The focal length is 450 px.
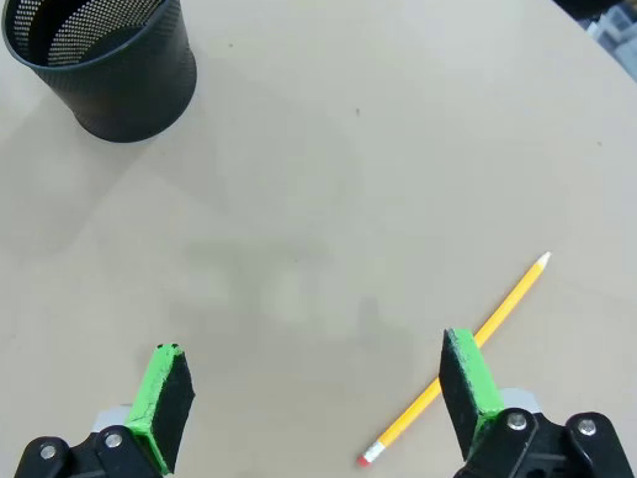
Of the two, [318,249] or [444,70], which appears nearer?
[318,249]

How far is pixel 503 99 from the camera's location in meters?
0.281

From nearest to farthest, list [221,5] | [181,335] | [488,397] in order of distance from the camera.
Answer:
[488,397] < [181,335] < [221,5]

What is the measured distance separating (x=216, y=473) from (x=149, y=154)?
0.188 metres

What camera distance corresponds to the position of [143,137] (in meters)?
0.240

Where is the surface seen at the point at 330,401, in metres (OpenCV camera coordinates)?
(0.007, 0.092, 0.244)

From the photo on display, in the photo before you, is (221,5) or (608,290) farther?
(608,290)

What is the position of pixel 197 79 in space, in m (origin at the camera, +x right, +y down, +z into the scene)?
(-0.072, -0.096, 0.250)

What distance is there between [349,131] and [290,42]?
2.70 inches

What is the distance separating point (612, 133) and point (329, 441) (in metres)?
0.309

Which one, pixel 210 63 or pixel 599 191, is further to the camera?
pixel 599 191

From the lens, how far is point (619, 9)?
4.207 ft

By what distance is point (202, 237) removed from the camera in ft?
0.792

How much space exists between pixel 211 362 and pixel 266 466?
6.9cm

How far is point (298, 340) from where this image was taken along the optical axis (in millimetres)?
244

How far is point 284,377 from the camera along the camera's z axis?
24.1 cm

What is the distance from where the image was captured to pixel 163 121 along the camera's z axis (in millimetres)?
235

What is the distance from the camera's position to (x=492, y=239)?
10.57 inches

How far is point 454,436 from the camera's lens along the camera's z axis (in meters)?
0.253

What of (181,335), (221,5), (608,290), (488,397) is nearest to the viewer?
(488,397)

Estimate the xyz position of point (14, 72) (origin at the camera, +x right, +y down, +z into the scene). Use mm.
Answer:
(-198, -110, 231)

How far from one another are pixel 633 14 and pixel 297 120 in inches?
70.85

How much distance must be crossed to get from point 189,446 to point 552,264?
10.12 inches
